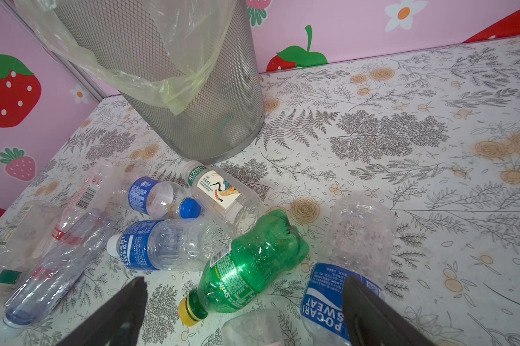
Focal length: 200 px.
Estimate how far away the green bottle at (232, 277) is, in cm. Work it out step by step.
Actual size ≈ 16.0 cm
Edges: (180, 318), (295, 228)
Apparent size = √((295 - 180)² + (318 - 228)²) = 146 px
Distance from the camera = focal length × actual size / apparent size = 200 × 16.0 / 146 = 21.9 cm
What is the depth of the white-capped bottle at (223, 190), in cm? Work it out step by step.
Actual size ≈ 5.6 cm
Edges: (204, 209), (236, 178)
Apparent size = √((236 - 204)² + (209 - 178)²) = 45 px
Distance from the camera = focal length × actual size / apparent size = 200 × 5.6 / 45 = 24.9 cm
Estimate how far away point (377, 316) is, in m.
0.07
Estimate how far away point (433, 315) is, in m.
0.19
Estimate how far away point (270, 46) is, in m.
0.49
